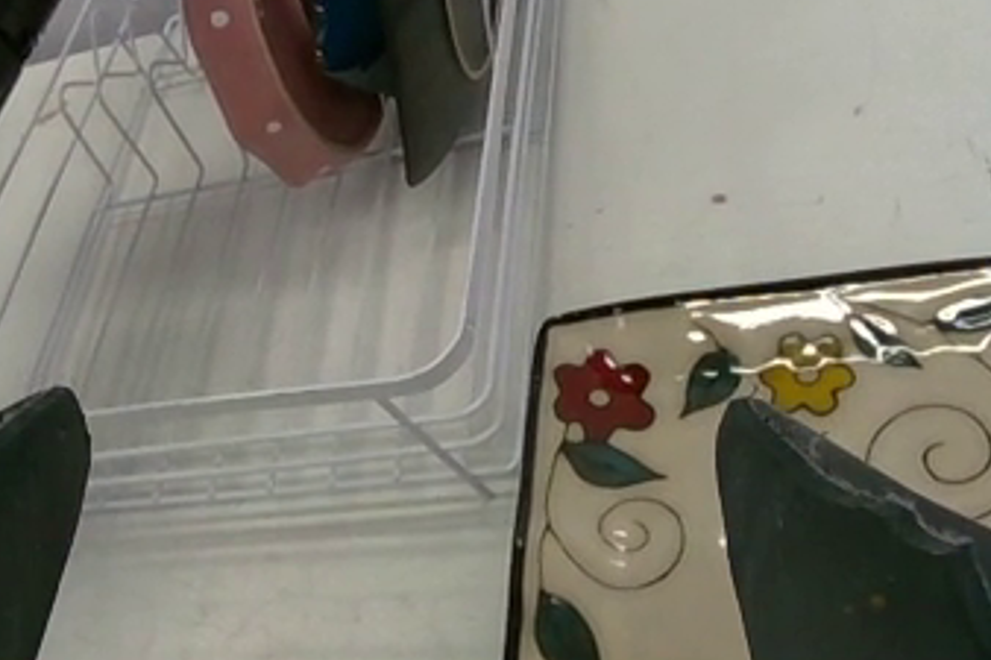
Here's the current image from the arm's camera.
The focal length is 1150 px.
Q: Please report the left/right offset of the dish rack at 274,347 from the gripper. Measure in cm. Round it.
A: Looks like 8 cm left.
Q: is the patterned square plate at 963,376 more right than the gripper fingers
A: yes
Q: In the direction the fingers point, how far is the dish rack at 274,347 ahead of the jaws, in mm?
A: About 257 mm, forward only.
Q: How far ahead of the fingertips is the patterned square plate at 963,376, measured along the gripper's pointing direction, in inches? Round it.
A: About 6 in, forward only.
